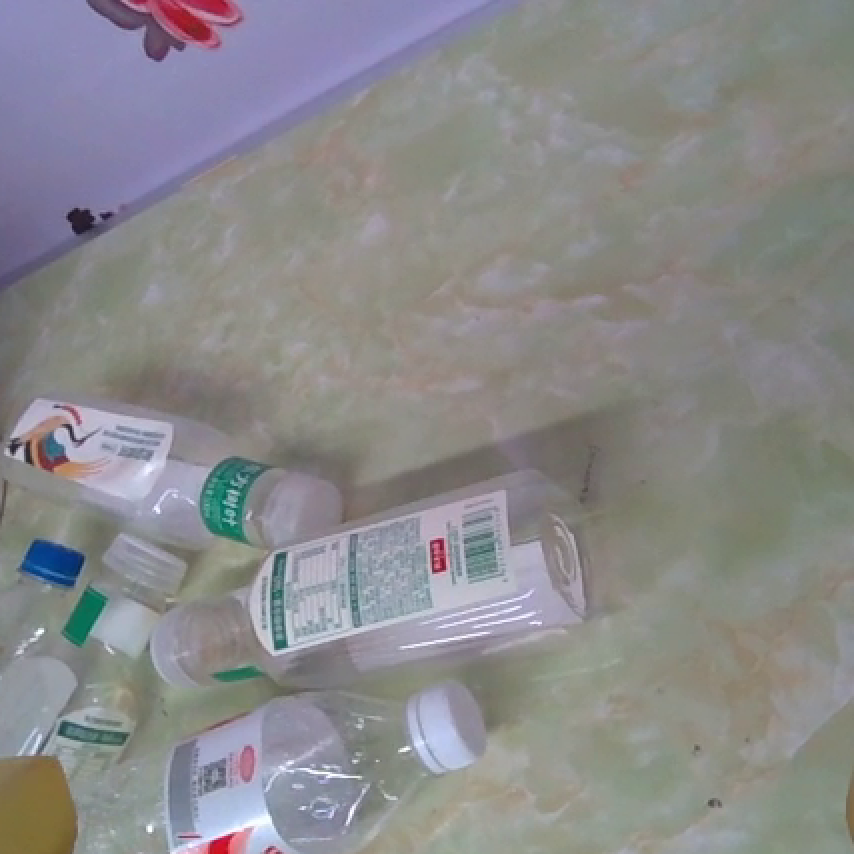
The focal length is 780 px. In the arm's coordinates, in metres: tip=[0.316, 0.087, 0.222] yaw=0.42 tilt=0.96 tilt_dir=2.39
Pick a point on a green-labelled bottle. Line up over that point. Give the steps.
Green-labelled bottle: at (379, 591)
Where the gripper would land: (762, 809)
Gap right in the picture ≈ -0.109 m
Gap up in the picture ≈ 0.077 m
Picture right, in the arm's axes = (cos(yaw), sin(yaw)) = (cos(0.42), sin(0.42)) = (0.913, 0.408)
Picture up, in the arm's axes = (-sin(yaw), cos(yaw)) = (-0.408, 0.913)
Move = gap right * picture right + gap up * picture up = -0.109 * (0.913, 0.408) + 0.077 * (-0.408, 0.913) = (-0.131, 0.026) m
Target = tip + move = (0.316, 0.087) + (-0.131, 0.026) = (0.185, 0.113) m
Distance to move = sqrt((-0.131)^2 + 0.026^2) = 0.134 m
Lined up before moving (within 0.02 m)? 0.134 >= 0.02, so no
